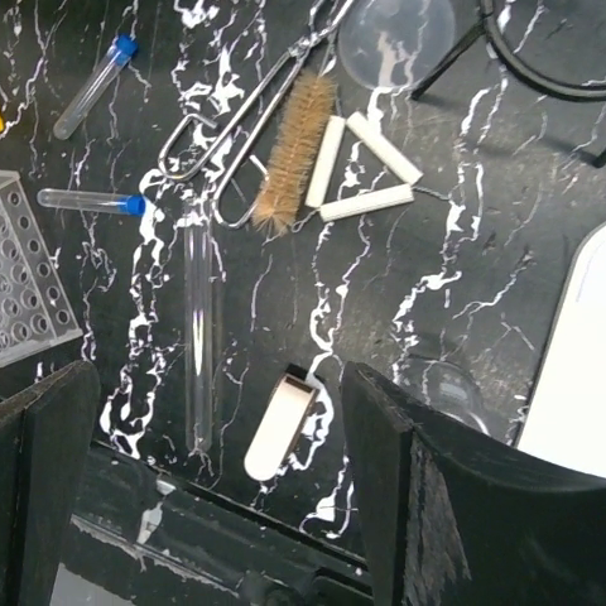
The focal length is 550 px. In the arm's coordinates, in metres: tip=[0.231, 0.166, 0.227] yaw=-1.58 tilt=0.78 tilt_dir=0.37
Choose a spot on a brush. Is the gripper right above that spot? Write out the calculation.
Brush: at (308, 110)
Spot straight below the gripper: (342, 284)
Error right in the image: about -0.018 m
Error up in the image: about 0.104 m
Image right, in the arm's axes = (cos(yaw), sin(yaw)) = (cos(-1.58), sin(-1.58)) = (-0.009, -1.000)
Image up, in the arm's axes = (-sin(yaw), cos(yaw)) = (1.000, -0.009)
Move = error right * image right + error up * image up = -0.018 * (-0.009, -1.000) + 0.104 * (1.000, -0.009) = (0.104, 0.017) m
Goal = tip + move = (0.231, 0.166) + (0.104, 0.017) = (0.335, 0.183) m
Distance to move = sqrt(0.104^2 + 0.017^2) = 0.105 m
Lined up (within 0.02 m)? 0.105 >= 0.02, so no
